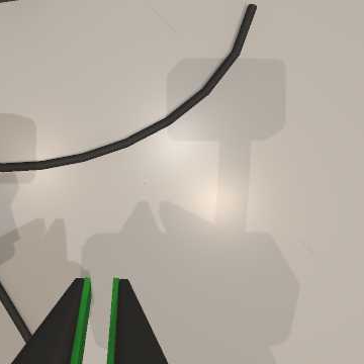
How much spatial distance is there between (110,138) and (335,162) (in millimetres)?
159

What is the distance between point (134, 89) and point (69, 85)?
4.3 centimetres

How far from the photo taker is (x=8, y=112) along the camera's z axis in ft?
0.693

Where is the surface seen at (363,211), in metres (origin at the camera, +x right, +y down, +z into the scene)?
(0.128, 0.021, 0.274)

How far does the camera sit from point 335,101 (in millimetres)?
260

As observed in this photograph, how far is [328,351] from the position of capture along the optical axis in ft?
0.921

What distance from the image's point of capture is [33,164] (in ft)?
0.698

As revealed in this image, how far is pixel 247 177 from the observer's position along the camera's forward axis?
0.252m

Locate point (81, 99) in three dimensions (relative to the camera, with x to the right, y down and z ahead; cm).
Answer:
(-6.6, -5.4, 22.1)

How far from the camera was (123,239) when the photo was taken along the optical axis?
237mm

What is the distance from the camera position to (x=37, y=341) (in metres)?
0.082

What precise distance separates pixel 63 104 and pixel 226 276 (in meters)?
0.165

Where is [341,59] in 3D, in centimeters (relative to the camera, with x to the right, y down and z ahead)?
(10.6, -8.4, 25.8)

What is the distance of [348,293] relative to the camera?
27.9cm

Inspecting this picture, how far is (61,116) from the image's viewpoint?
0.219m
